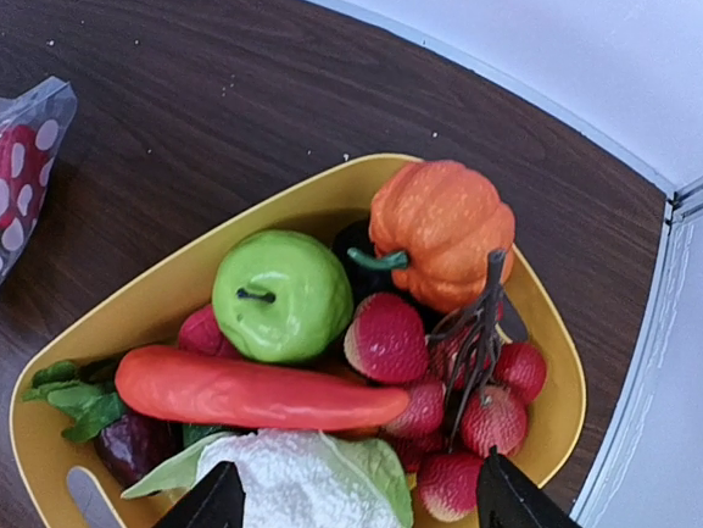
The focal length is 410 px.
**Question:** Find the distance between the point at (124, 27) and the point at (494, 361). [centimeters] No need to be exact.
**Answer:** ~50 centimeters

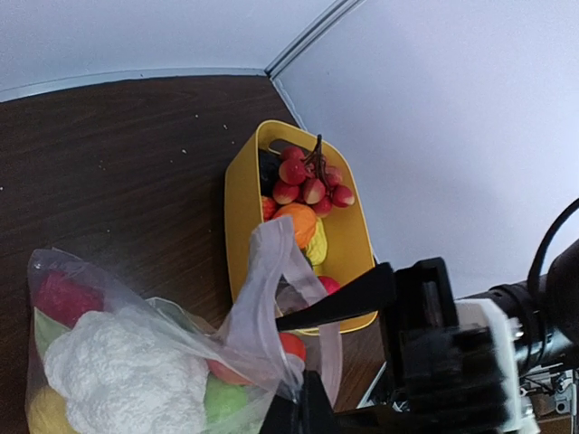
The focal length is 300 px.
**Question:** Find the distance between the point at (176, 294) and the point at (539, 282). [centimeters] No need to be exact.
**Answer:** ~38 centimeters

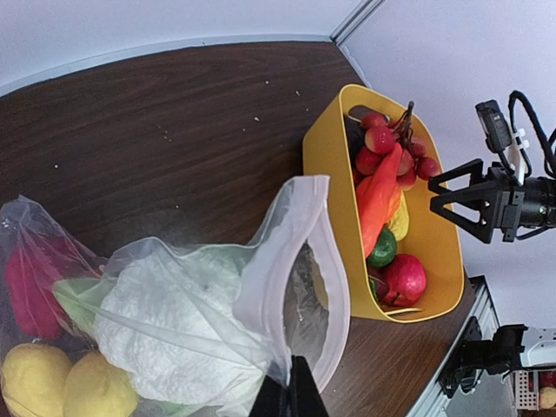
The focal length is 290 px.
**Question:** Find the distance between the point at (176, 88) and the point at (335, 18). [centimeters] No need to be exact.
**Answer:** ~43 centimeters

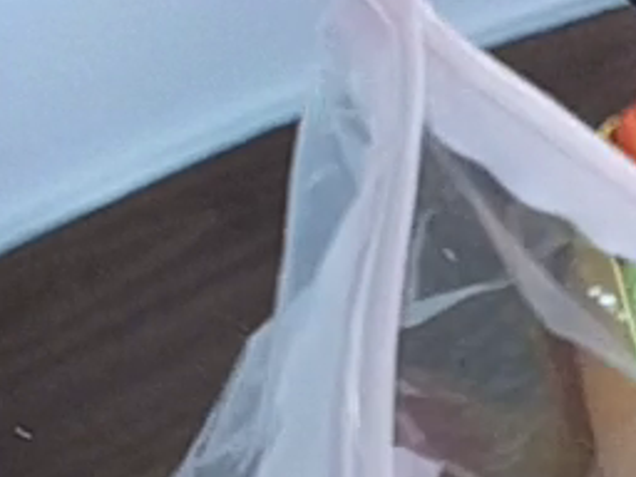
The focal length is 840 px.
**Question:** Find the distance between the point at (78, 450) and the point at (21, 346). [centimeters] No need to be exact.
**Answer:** ~8 centimeters

